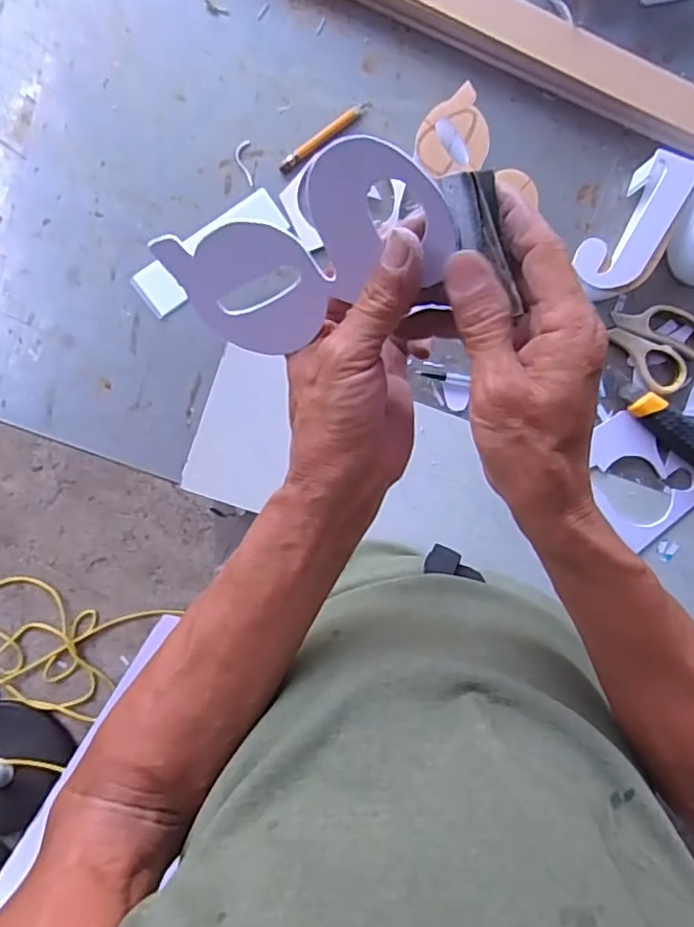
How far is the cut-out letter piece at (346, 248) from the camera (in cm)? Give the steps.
Edge pixels: (198, 315), (438, 184)
Actual size ≈ 12.5 cm
Size in pixels = √((438 - 198)² + (315 - 184)²) = 273 px
Focal length ≈ 590 px
Depth = focal length × actual size / size in pixels = 590 × 12.5 / 273 = 27.0 cm
